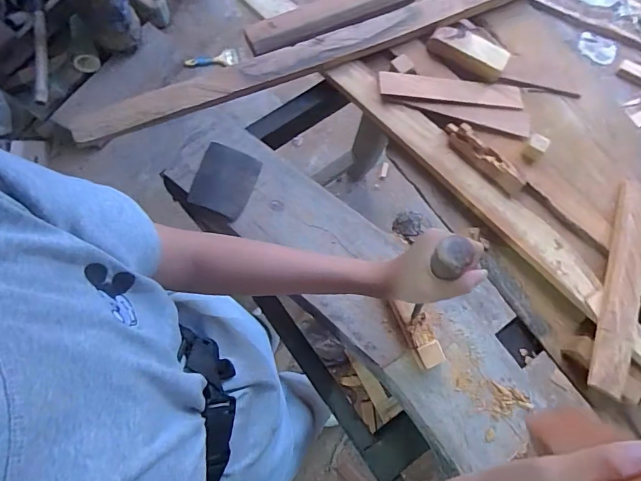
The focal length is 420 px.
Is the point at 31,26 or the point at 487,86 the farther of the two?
the point at 31,26

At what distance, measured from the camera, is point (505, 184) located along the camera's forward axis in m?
0.690

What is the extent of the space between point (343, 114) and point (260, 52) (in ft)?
2.600

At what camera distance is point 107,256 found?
30.1cm

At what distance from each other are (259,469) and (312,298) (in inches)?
8.87

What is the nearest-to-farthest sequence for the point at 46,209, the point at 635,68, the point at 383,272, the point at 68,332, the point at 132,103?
the point at 68,332, the point at 46,209, the point at 383,272, the point at 132,103, the point at 635,68

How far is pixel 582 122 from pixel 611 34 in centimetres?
124.9

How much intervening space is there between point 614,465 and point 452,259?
6.78 inches

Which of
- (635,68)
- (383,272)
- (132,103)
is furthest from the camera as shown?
(635,68)

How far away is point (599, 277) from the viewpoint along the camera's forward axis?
0.668m

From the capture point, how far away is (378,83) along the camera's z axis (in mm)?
725

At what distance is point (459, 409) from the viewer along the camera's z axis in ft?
1.892

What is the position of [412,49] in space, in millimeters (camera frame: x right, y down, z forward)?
(165, -341, 760)

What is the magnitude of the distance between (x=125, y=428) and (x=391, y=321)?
1.329ft

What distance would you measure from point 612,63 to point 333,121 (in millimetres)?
1073

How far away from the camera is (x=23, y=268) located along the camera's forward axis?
0.785 feet

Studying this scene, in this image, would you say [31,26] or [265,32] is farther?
[31,26]

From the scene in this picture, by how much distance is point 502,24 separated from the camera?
82.8 cm

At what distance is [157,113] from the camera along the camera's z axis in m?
0.655

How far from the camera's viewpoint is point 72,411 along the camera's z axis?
0.230 meters

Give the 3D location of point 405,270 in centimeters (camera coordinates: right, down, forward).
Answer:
(7.9, 2.8, 39.5)

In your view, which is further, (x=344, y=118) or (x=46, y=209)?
(x=344, y=118)

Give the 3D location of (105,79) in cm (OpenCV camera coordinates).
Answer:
(-68.7, -51.4, 135.6)
